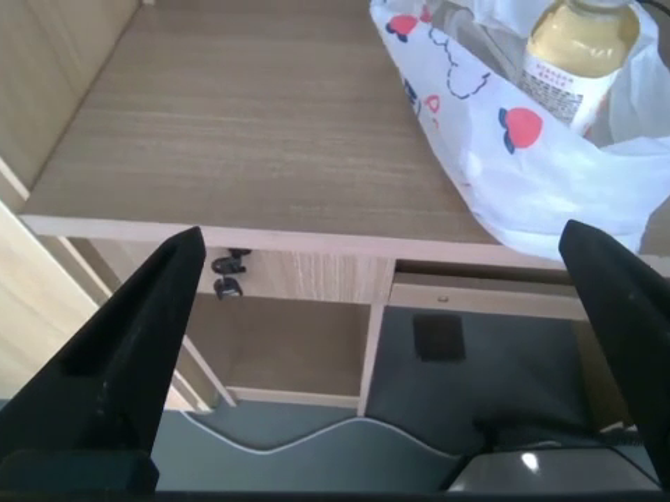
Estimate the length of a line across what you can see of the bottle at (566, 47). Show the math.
True size ≈ 6.0 cm
Edge pixels: (534, 30), (617, 74)
Size in the image = sqrt((617 - 534)^2 + (74 - 30)^2) = 94 px
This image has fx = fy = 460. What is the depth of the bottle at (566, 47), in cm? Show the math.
Distance = focal length * true size / size in the image = 460 * 6.0 / 94 = 29.4 cm
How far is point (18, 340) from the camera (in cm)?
64.2
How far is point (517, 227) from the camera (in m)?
0.32
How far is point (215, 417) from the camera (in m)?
0.98
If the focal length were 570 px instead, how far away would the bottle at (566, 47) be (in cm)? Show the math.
Distance = focal length * true size / size in the image = 570 * 6.0 / 94 = 36.4 cm
